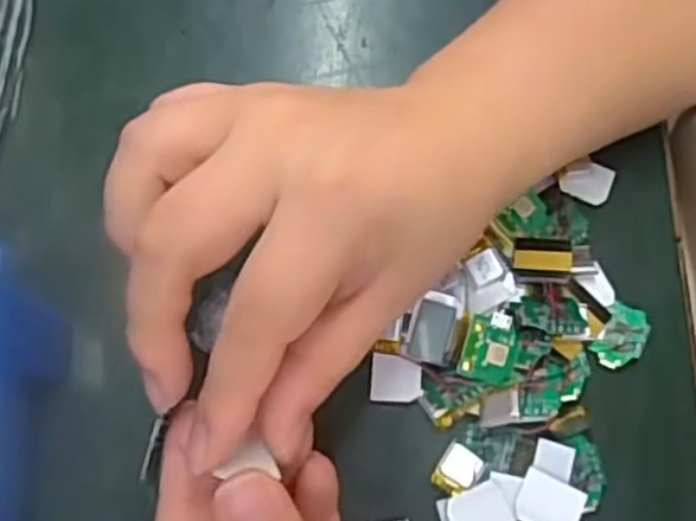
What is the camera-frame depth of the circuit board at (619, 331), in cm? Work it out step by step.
Edge pixels: (639, 309), (604, 368)
True size parallel to the image plane ≈ 2.7 cm
Size in the image = √((639 − 604)² + (368 − 309)²) = 69 px
Focal length ≈ 830 px
Distance = focal length × true size / size in the image = 830 × 2.7 / 69 = 32.5 cm
